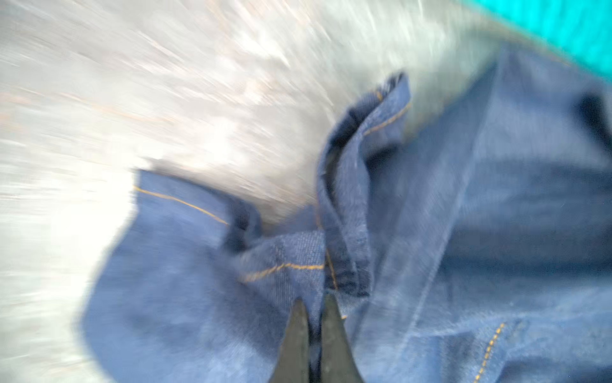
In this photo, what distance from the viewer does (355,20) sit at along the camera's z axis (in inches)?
5.67

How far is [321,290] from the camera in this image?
82mm

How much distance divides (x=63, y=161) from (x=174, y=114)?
85mm

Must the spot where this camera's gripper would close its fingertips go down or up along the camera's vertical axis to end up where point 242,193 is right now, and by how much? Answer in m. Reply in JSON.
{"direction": "up", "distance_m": 0.048}

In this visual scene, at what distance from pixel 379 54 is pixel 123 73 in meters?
0.17

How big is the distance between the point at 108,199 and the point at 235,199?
0.09m

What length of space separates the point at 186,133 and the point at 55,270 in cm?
13.6

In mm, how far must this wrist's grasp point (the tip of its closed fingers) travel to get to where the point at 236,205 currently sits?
85

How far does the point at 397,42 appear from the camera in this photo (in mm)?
145

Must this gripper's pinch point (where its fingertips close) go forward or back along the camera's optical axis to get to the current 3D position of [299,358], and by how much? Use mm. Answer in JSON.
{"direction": "back", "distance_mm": 32}

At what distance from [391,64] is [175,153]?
16.0cm

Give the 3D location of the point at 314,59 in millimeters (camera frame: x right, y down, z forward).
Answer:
(4, -82, 146)

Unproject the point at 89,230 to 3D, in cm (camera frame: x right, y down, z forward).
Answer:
(-15.8, 2.8, 15.5)

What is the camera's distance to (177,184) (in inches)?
5.88

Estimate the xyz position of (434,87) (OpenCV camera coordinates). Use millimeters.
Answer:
(87, -65, 148)

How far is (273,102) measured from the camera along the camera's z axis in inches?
5.83

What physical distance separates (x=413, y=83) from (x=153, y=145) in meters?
0.18

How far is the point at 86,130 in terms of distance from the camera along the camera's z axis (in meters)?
0.15

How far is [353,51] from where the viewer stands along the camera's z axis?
14.6cm

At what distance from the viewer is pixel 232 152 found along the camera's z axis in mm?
151

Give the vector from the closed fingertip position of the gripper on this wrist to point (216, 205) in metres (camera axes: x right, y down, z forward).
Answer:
(-0.062, -0.040, 0.052)

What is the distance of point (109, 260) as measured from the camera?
156mm
